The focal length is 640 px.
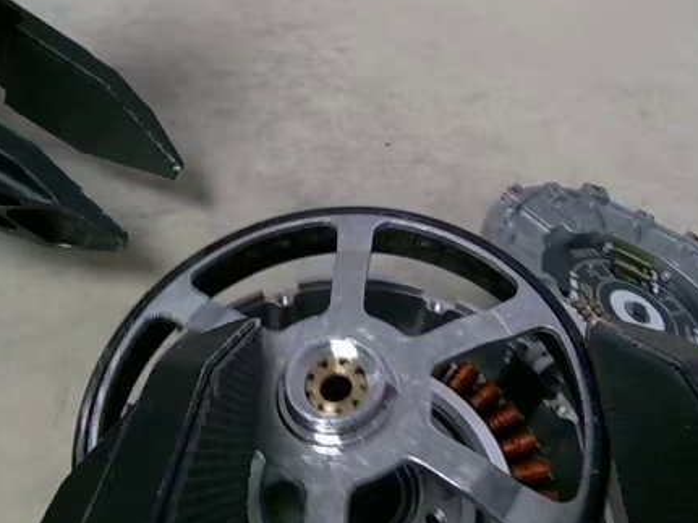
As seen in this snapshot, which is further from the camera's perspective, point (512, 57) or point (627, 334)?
point (512, 57)

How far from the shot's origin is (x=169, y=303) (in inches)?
4.29

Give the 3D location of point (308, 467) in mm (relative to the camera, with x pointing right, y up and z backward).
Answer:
(-6, -30, -92)

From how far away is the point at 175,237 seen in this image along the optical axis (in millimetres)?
168

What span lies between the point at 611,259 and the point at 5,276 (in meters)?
0.154

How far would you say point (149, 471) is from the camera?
6.3 cm

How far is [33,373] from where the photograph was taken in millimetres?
142

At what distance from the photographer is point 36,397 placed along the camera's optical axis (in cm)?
13.8

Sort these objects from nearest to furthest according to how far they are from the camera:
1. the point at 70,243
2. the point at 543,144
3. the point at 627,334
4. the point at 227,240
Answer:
the point at 627,334, the point at 227,240, the point at 70,243, the point at 543,144

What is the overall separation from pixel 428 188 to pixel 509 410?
3.86 inches

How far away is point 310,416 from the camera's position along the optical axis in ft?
0.310

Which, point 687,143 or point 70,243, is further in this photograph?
point 687,143

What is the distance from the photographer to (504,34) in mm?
250

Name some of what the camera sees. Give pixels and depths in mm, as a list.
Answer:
- spoked rotor (347, 386): 100 mm
- lid (663, 311): 159 mm

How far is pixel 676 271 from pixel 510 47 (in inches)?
4.54

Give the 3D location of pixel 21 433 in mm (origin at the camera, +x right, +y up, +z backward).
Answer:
(-69, -36, -133)

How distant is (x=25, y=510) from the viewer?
0.124 metres

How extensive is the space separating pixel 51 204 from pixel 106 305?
0.030 m
